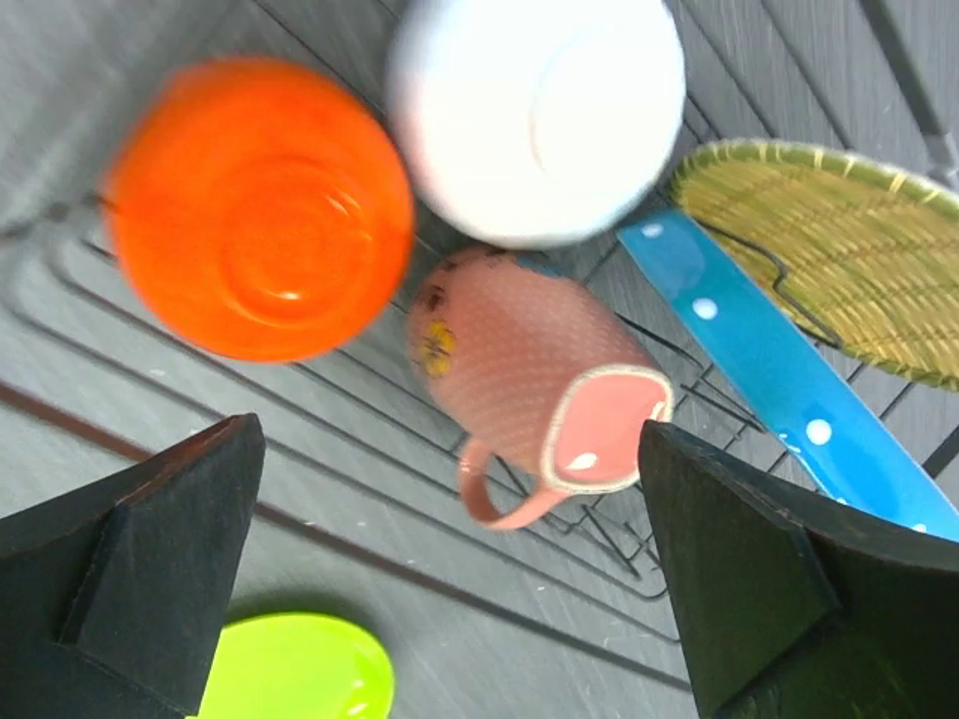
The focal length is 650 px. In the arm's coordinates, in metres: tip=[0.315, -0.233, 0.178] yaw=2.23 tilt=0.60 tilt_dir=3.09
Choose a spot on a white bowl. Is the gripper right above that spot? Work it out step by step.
White bowl: at (535, 83)
Spot straight below the gripper: (343, 315)
Gap right in the picture ~ 0.063 m
Gap up in the picture ~ 0.074 m
Picture right, in the arm's axes = (cos(yaw), sin(yaw)) = (cos(2.23), sin(2.23)) = (-0.612, 0.790)
Picture up, in the arm's axes = (-sin(yaw), cos(yaw)) = (-0.790, -0.612)
Move = gap right * picture right + gap up * picture up = 0.063 * (-0.612, 0.790) + 0.074 * (-0.790, -0.612) = (-0.097, 0.004) m
Goal = tip + move = (0.315, -0.233) + (-0.097, 0.004) = (0.218, -0.229) m
Length of the move = sqrt((-0.097)**2 + 0.004**2) = 0.097 m
Lined up (within 0.02 m)? 0.097 >= 0.02, so no
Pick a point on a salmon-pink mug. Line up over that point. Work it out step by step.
Salmon-pink mug: at (540, 375)
Spot straight below the gripper: (343, 315)
Gap right in the picture ~ 0.055 m
Gap up in the picture ~ -0.014 m
Picture right, in the arm's axes = (cos(yaw), sin(yaw)) = (cos(2.23), sin(2.23)) = (-0.612, 0.790)
Picture up, in the arm's axes = (-sin(yaw), cos(yaw)) = (-0.790, -0.612)
Move = gap right * picture right + gap up * picture up = 0.055 * (-0.612, 0.790) + (-0.014) * (-0.790, -0.612) = (-0.023, 0.052) m
Goal = tip + move = (0.315, -0.233) + (-0.023, 0.052) = (0.292, -0.181) m
Length of the move = sqrt((-0.023)**2 + 0.052**2) = 0.057 m
Lined up already (within 0.02 m)? 0.057 >= 0.02, so no
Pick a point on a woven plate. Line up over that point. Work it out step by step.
Woven plate: at (955, 306)
Spot straight below the gripper: (343, 315)
Gap right in the picture ~ 0.239 m
Gap up in the picture ~ -0.010 m
Picture right, in the arm's axes = (cos(yaw), sin(yaw)) = (cos(2.23), sin(2.23)) = (-0.612, 0.790)
Picture up, in the arm's axes = (-sin(yaw), cos(yaw)) = (-0.790, -0.612)
Move = gap right * picture right + gap up * picture up = 0.239 * (-0.612, 0.790) + (-0.010) * (-0.790, -0.612) = (-0.138, 0.195) m
Goal = tip + move = (0.315, -0.233) + (-0.138, 0.195) = (0.177, -0.038) m
Length of the move = sqrt((-0.138)**2 + 0.195**2) = 0.239 m
Lined up already (within 0.02 m)? 0.239 >= 0.02, so no
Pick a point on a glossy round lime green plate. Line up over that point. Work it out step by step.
Glossy round lime green plate: at (301, 667)
Spot straight below the gripper: (343, 315)
Gap right in the picture ~ -0.024 m
Gap up in the picture ~ -0.235 m
Picture right, in the arm's axes = (cos(yaw), sin(yaw)) = (cos(2.23), sin(2.23)) = (-0.612, 0.790)
Picture up, in the arm's axes = (-sin(yaw), cos(yaw)) = (-0.790, -0.612)
Move = gap right * picture right + gap up * picture up = -0.024 * (-0.612, 0.790) + (-0.235) * (-0.790, -0.612) = (0.200, 0.125) m
Goal = tip + move = (0.315, -0.233) + (0.200, 0.125) = (0.515, -0.108) m
Length of the move = sqrt(0.200**2 + 0.125**2) = 0.236 m
Lined up already (within 0.02 m)? 0.236 >= 0.02, so no
